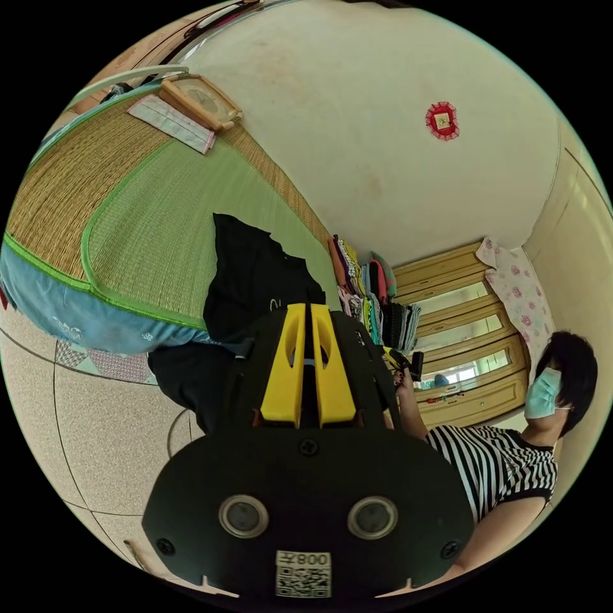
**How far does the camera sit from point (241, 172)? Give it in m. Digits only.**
0.617

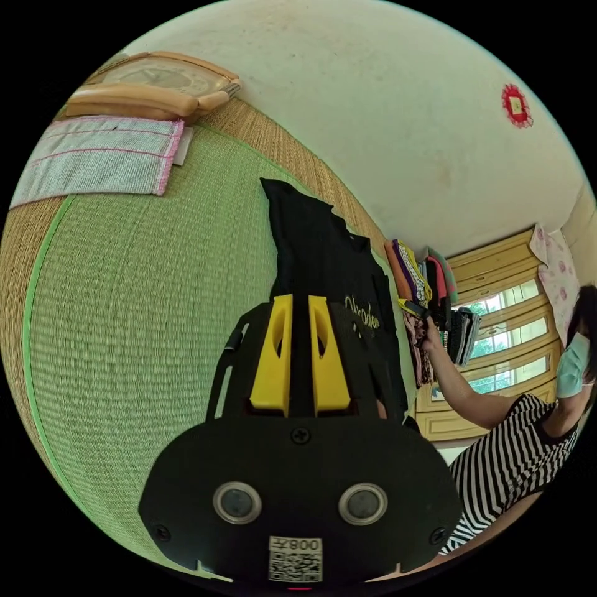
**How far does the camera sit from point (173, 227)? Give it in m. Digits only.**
0.167

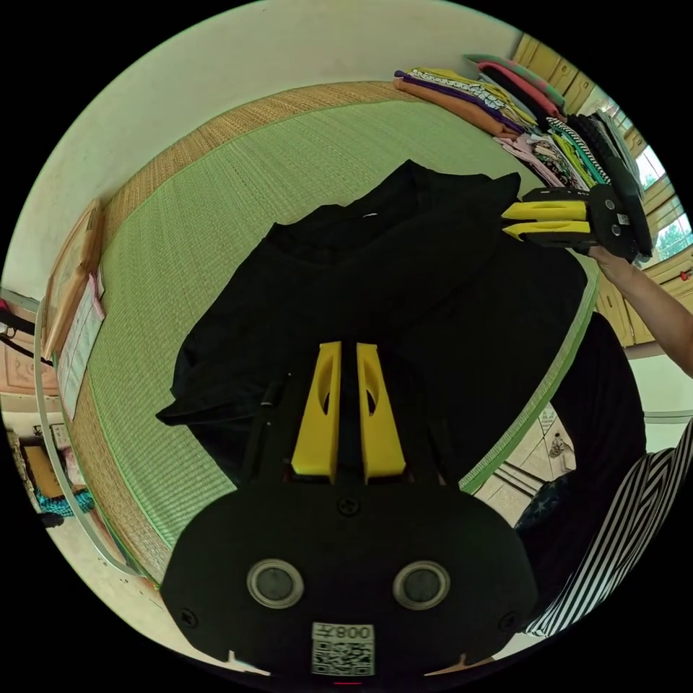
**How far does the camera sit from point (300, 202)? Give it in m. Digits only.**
0.395

